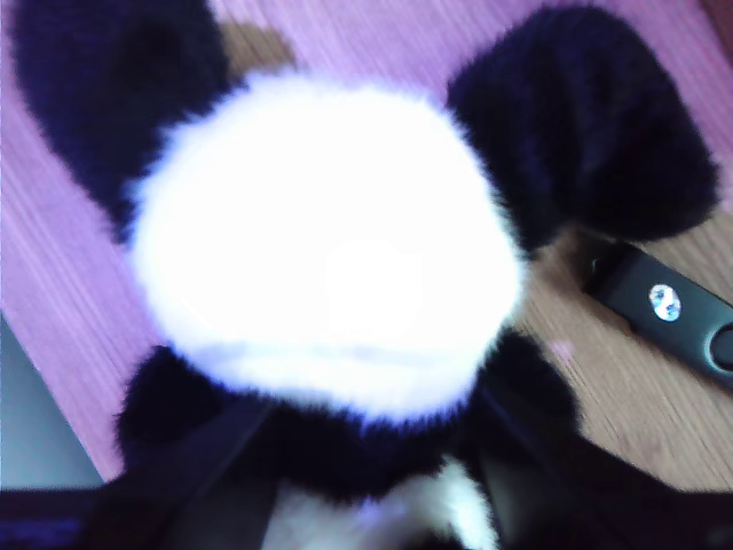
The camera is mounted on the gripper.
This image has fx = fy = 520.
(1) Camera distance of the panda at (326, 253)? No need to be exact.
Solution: About 10 centimetres.
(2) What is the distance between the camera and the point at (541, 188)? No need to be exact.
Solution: About 12 centimetres.
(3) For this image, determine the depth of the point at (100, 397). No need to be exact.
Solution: About 17 centimetres.
